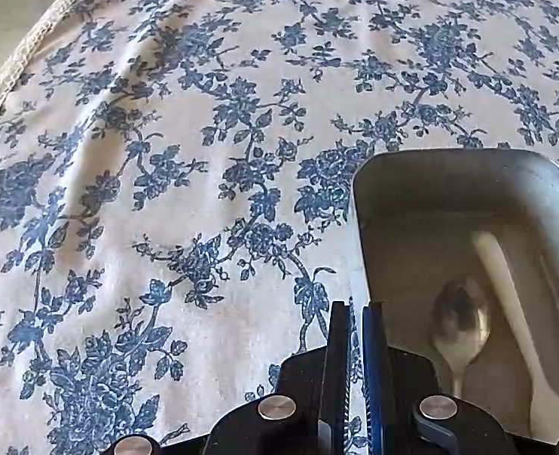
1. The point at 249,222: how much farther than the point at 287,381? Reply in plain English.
I'd say 176mm.
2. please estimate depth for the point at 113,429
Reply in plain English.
The camera is 202mm from the point at 113,429.
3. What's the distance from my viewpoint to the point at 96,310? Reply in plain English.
It's 240mm away.
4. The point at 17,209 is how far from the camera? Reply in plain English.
About 286mm from the camera.
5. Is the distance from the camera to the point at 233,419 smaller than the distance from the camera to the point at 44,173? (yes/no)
yes
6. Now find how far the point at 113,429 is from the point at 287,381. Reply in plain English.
Best guess: 150mm.
